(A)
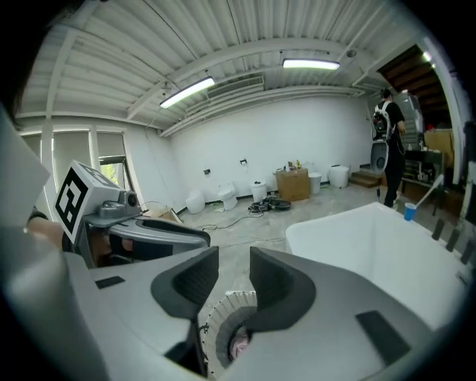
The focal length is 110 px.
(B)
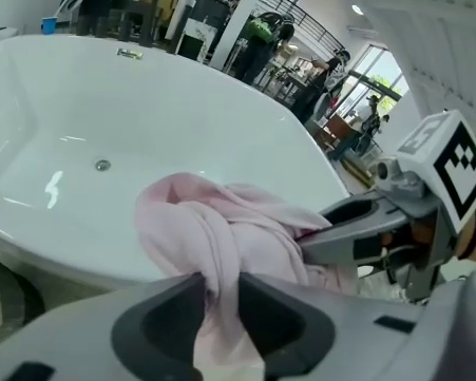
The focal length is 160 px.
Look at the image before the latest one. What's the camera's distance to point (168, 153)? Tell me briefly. Around 3.13m.
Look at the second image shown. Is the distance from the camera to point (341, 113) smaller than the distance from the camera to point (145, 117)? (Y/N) N
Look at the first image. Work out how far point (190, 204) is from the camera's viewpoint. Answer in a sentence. It's about 2.94m away.
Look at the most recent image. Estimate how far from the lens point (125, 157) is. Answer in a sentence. I'd say 0.62m.
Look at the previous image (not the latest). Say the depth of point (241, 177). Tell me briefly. 3.14m or so.
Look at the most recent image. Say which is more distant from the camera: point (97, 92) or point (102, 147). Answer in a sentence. I'd go with point (102, 147).
